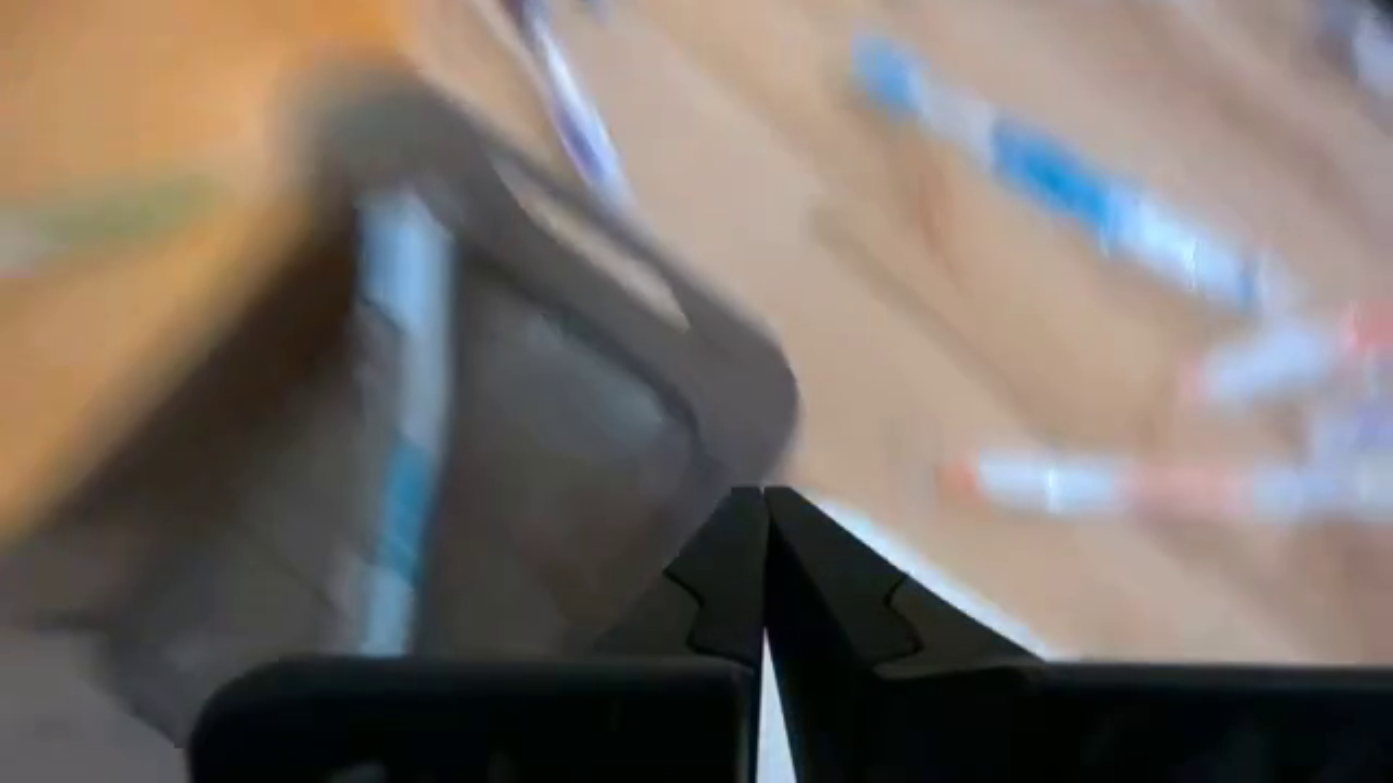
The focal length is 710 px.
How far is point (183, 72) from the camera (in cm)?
23.2
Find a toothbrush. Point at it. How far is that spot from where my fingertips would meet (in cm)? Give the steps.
Where the fingertips would meet: pixel (764, 515), depth: about 10.9 cm
Toothbrush: pixel (1222, 272), depth: about 27.2 cm
Ahead = object depth - fingertip depth = 27.2 - 10.9 = 16.3 cm
Right of the fingertips: about 19.3 cm
Down from the fingertips: about -6.6 cm
Straight-line distance = sqrt(ahead^2 + right^2 + down^2) = sqrt(16.3^2 + 19.3^2 + (-6.6)^2) = 26.1 cm
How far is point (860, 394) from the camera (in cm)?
24.7
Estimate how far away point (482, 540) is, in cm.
22.5
